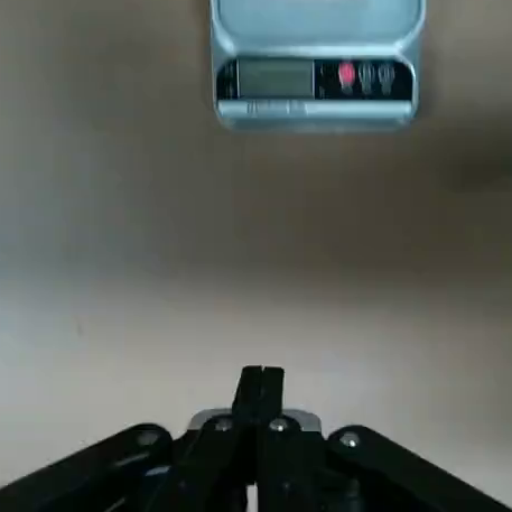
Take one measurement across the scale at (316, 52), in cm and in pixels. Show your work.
True size ≈ 15.0 cm
Opposite edges: (212, 52), (419, 52)
Size in pixels = 419 − 212 = 207 px
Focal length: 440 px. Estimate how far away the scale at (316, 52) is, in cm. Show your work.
Depth = focal length × true size / size in pixels = 440 × 15.0 / 207 = 31.9 cm
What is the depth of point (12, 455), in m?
0.36
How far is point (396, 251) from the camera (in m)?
0.35
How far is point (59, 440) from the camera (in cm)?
35.8
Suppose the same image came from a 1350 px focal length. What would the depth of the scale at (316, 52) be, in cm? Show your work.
Depth = focal length × true size / size in pixels = 1350 × 15.0 / 207 = 97.8 cm
